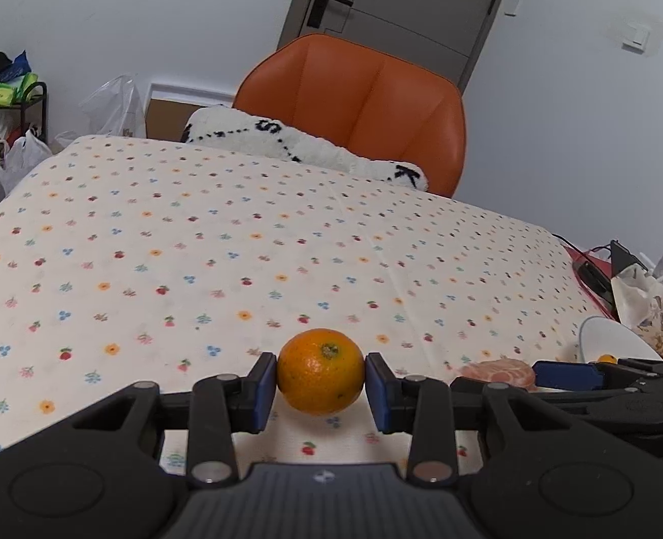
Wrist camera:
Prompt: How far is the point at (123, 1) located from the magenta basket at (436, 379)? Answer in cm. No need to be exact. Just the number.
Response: not in this picture

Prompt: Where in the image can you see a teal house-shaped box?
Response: not in the image

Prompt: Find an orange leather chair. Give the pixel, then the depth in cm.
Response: (362, 106), 75 cm

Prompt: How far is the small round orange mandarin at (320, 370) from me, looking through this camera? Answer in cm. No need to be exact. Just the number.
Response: 14

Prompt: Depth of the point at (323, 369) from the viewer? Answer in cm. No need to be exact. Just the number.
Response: 14

